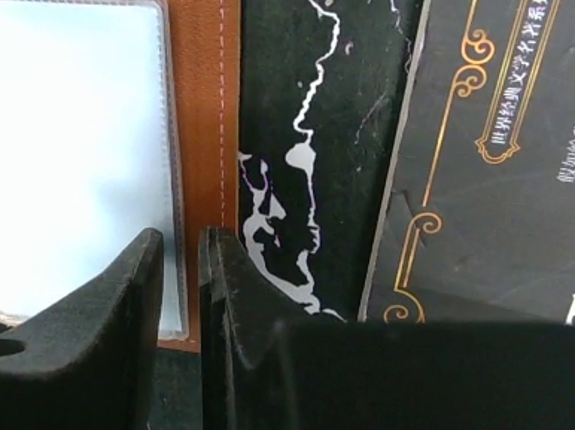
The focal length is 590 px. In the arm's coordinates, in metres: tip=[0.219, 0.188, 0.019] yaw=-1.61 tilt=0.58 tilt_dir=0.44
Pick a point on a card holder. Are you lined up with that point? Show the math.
Card holder: pixel (40, 158)
Going straight down, the gripper lands at: (183, 234)
Error right in the image ≈ -0.038 m
Error up in the image ≈ 0.018 m
Image right, in the arm's axes = (cos(yaw), sin(yaw)) = (cos(-1.61), sin(-1.61)) = (-0.039, -0.999)
Image up, in the arm's axes = (-sin(yaw), cos(yaw)) = (0.999, -0.039)
Move = error right · image right + error up · image up = -0.038 · (-0.039, -0.999) + 0.018 · (0.999, -0.039) = (0.019, 0.037) m
Goal = tip + move = (0.219, 0.188) + (0.019, 0.037) = (0.238, 0.225) m
Distance to move = √(0.019² + 0.037²) = 0.042 m
Lined up (within 0.02 m)? 0.042 ≥ 0.02, so no
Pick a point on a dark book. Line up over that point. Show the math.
Dark book: pixel (537, 188)
Going straight down, the gripper lands at: (183, 234)
Error right in the image ≈ 0.078 m
Error up in the image ≈ 0.024 m
Image right, in the arm's axes = (cos(yaw), sin(yaw)) = (cos(-1.61), sin(-1.61)) = (-0.039, -0.999)
Image up, in the arm's axes = (-sin(yaw), cos(yaw)) = (0.999, -0.039)
Move = error right · image right + error up · image up = 0.078 · (-0.039, -0.999) + 0.024 · (0.999, -0.039) = (0.021, -0.079) m
Goal = tip + move = (0.219, 0.188) + (0.021, -0.079) = (0.240, 0.109) m
Distance to move = √(0.021² + (-0.079)²) = 0.082 m
Lined up before moving (within 0.02 m)? 0.082 ≥ 0.02, so no
